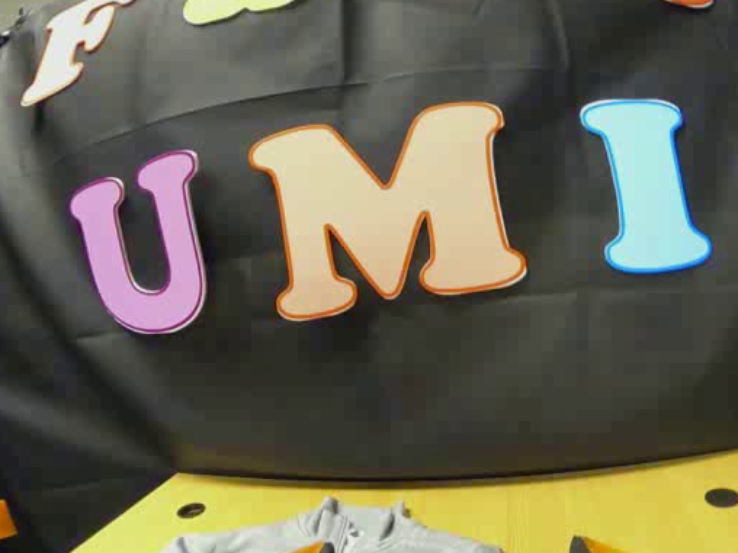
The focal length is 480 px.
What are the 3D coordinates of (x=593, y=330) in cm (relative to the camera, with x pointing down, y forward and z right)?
(8.0, 60.2, 31.8)

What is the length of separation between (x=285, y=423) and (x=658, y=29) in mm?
973

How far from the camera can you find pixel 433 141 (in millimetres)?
641

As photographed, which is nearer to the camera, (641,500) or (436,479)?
(641,500)

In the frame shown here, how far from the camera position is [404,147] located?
64.7 cm

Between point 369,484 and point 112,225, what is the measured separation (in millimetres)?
638

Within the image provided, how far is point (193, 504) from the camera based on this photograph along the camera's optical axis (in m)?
0.67

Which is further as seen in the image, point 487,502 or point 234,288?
point 234,288

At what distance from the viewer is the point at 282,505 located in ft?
2.11

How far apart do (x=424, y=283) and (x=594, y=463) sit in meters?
0.41

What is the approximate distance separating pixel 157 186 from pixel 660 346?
0.81m

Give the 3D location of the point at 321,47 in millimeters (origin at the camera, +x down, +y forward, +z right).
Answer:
(-416, 656, -90)

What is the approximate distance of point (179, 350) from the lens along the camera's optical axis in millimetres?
719

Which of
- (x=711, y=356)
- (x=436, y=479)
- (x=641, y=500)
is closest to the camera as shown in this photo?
(x=641, y=500)

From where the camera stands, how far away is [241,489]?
0.71m

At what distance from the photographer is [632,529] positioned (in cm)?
42.7

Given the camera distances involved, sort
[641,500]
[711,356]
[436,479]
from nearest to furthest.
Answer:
[641,500] < [711,356] < [436,479]

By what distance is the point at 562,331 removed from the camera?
61.3 centimetres

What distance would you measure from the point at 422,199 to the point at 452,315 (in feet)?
0.63

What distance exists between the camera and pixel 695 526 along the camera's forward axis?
15.35 inches

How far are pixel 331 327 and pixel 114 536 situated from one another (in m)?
0.54

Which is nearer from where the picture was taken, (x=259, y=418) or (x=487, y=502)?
(x=487, y=502)

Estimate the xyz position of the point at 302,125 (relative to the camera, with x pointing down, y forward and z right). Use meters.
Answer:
(-0.259, 0.665, -0.105)
